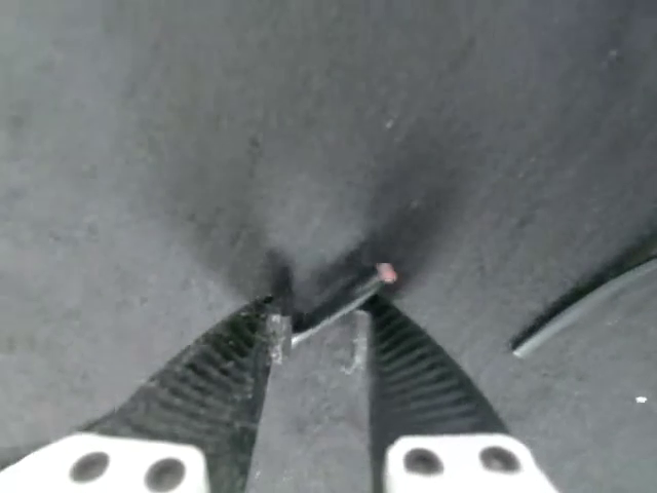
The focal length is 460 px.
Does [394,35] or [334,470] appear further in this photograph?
[334,470]

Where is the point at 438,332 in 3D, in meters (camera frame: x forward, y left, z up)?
(0.123, -0.031, -0.024)

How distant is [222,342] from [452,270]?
5.6 centimetres

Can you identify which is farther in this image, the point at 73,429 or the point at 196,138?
the point at 73,429

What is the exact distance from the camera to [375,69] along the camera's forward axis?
86mm

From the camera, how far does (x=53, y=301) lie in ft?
0.382

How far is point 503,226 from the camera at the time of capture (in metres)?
0.105

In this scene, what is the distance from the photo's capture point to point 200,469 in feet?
0.240

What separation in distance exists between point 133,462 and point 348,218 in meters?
0.061

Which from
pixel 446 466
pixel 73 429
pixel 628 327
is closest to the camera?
pixel 446 466

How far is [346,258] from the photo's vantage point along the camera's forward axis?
110 mm

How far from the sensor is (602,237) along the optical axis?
0.106 meters

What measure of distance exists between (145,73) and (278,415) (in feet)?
0.334

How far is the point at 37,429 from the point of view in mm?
145

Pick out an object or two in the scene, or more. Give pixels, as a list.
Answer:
- thin black cable (345, 297)

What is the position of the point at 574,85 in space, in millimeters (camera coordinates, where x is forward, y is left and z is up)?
(88, -47, 29)

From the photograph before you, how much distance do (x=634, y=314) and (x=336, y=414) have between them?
85 millimetres

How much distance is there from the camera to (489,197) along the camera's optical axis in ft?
0.331
